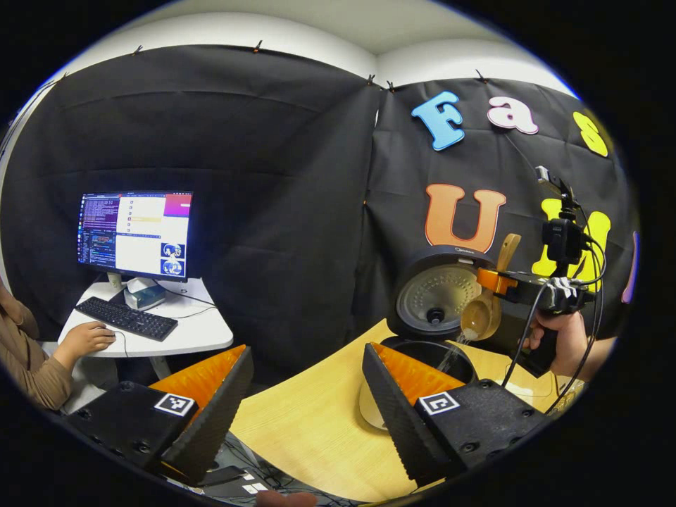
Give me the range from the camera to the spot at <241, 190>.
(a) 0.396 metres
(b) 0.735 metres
(b)
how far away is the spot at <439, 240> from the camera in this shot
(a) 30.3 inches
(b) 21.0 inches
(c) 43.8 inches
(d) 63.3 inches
(a)
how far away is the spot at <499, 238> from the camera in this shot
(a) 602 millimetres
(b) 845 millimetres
(a)
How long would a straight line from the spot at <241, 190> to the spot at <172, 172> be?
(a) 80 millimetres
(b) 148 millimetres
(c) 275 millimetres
(c)
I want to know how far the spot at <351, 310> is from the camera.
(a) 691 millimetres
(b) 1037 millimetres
(b)
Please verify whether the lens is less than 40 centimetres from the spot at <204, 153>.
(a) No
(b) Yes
(a)
